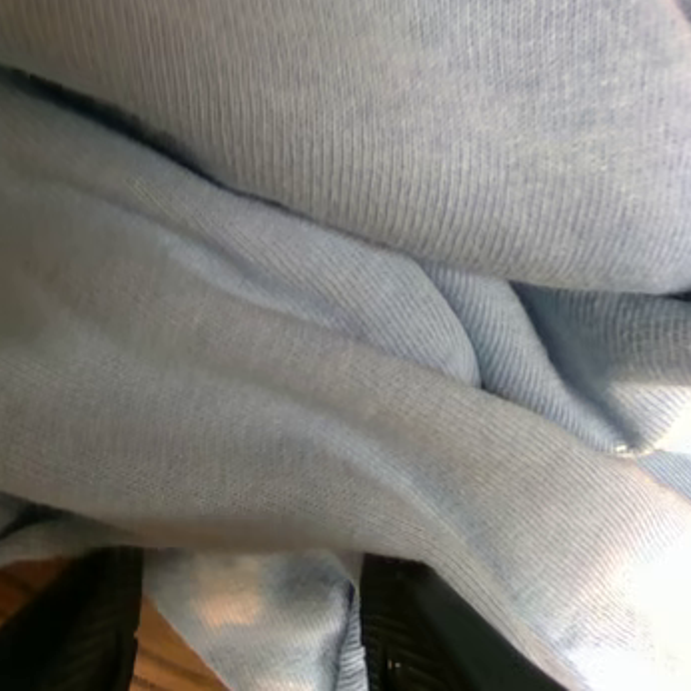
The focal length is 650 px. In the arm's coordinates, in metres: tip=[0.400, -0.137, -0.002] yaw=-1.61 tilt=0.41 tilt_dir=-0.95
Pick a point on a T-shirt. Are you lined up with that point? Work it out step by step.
T-shirt: pixel (212, 314)
Where the gripper would land: (245, 556)
Offset right in the image ≈ -0.004 m
Offset up in the image ≈ 0.036 m
Image right, in the arm's axes = (cos(yaw), sin(yaw)) = (cos(-1.61), sin(-1.61)) = (-0.039, -0.999)
Image up, in the arm's axes = (-sin(yaw), cos(yaw)) = (0.999, -0.039)
Move = offset right × image right + offset up × image up = -0.004 × (-0.039, -0.999) + 0.036 × (0.999, -0.039) = (0.036, 0.003) m
Goal = tip + move = (0.400, -0.137) + (0.036, 0.003) = (0.436, -0.134) m
Distance to move = √(0.036² + 0.003²) = 0.036 m
Lined up (within 0.02 m)? 0.036 ≥ 0.02, so no
